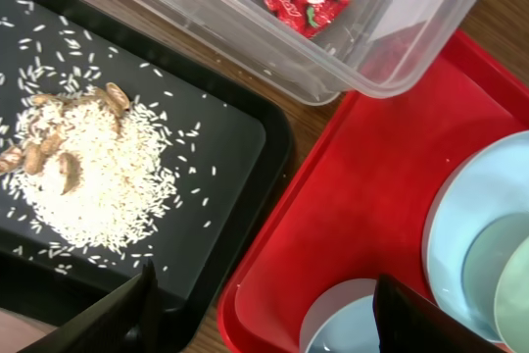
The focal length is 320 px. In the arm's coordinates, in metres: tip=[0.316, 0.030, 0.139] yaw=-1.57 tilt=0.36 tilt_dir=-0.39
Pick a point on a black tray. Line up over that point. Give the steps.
Black tray: pixel (16, 283)
Where the gripper would land: (238, 198)
Offset right in the picture ≈ -0.149 m
Offset up in the picture ≈ -0.053 m
Picture right, in the arm's axes = (cos(yaw), sin(yaw)) = (cos(-1.57), sin(-1.57)) = (0.001, -1.000)
Picture up, in the arm's axes = (-sin(yaw), cos(yaw)) = (1.000, 0.001)
Move = offset right × picture right + offset up × picture up = -0.149 × (0.001, -1.000) + (-0.053) × (1.000, 0.001) = (-0.053, 0.149) m
Goal = tip + move = (0.316, 0.030) + (-0.053, 0.149) = (0.263, 0.179) m
Length of the move = √((-0.053)² + 0.149²) = 0.158 m
Lined up to begin with (within 0.02 m)? 0.158 ≥ 0.02, so no
